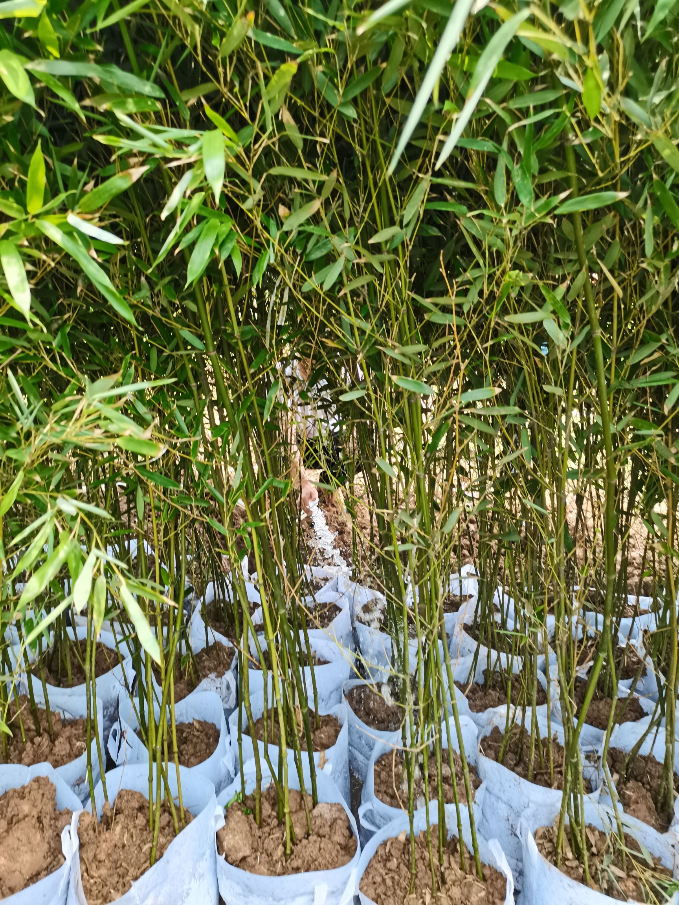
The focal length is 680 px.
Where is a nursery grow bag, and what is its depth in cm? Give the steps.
Location: (183, 714)
Endpoints: (111, 733), (230, 741)
Size in pixels = √((230 - 111)² + (741 - 733)²) = 119 px
True size ≈ 24.3 cm
Distance from the camera = focal length · true size / size in pixels = 680 · 24.3 / 119 = 138.9 cm
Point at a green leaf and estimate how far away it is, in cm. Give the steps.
Location: (481, 76)
Endpoints: (436, 168), (525, 7)
Size in pixels = √((525 - 436)² + (168 - 7)²) = 184 px
True size ≈ 13.4 cm
Distance from the camera = focal length · true size / size in pixels = 680 · 13.4 / 184 = 49.5 cm
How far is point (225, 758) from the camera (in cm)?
130.5
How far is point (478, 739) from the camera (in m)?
1.310
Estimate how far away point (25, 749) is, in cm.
135.0
